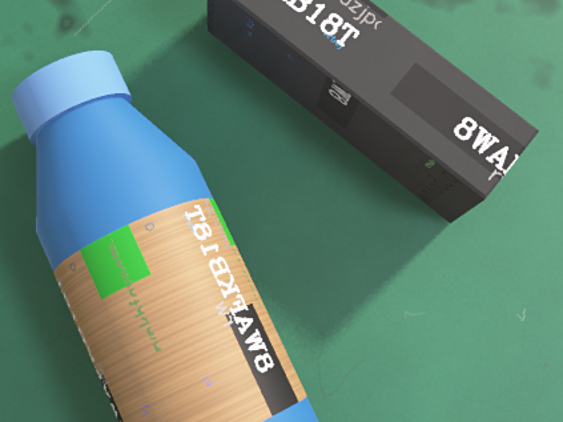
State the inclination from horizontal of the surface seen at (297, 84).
90 degrees
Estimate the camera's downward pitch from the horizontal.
80 degrees
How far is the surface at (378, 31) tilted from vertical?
90 degrees
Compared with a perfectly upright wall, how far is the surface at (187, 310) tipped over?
79 degrees
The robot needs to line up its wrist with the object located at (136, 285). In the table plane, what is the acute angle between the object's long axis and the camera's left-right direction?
64 degrees
